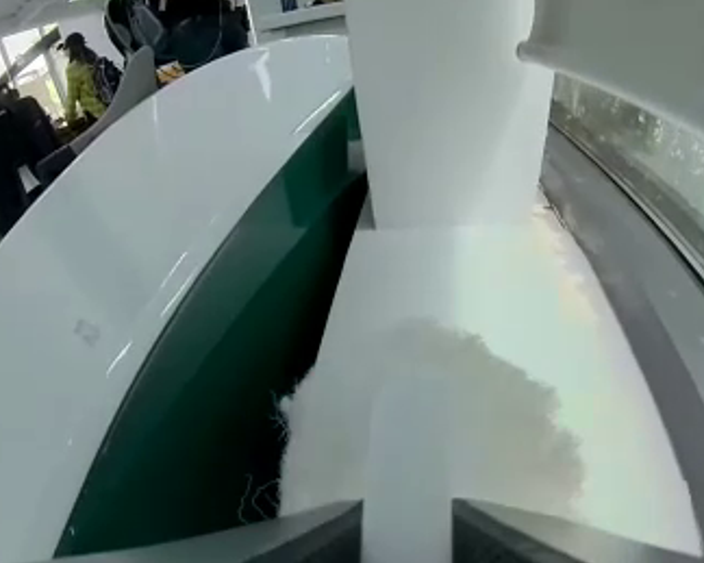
Checking: how far is point (396,51) from my camera right now?
24.6 centimetres
In terms of distance from the camera, does point (626,370) exceed point (542,81)? (yes/no)
no
Please report the distance between the lens and point (500,196).
29.1 centimetres
Please identify which of point (537,138) and point (661,490) is nearest the camera.
point (661,490)
How far does point (626,370) sit from point (500,196)?
19.4 centimetres
